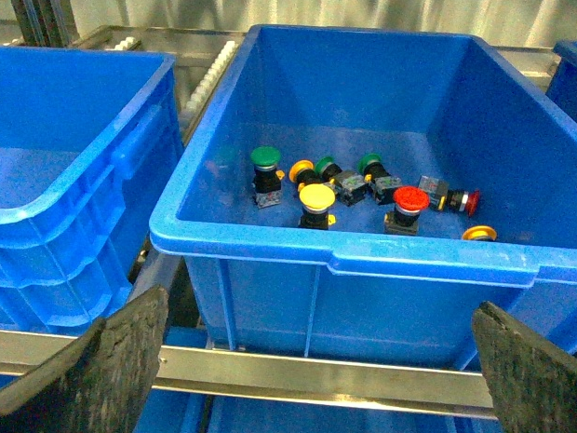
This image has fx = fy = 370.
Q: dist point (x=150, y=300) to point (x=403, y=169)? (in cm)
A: 54.8cm
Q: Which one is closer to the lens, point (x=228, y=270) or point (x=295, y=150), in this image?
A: point (x=228, y=270)
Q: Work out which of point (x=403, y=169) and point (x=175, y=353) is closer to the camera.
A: point (x=175, y=353)
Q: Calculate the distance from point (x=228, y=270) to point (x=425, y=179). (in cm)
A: 35.6cm
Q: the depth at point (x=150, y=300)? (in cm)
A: 9.1cm
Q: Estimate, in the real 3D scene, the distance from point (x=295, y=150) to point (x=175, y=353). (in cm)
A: 39.9cm
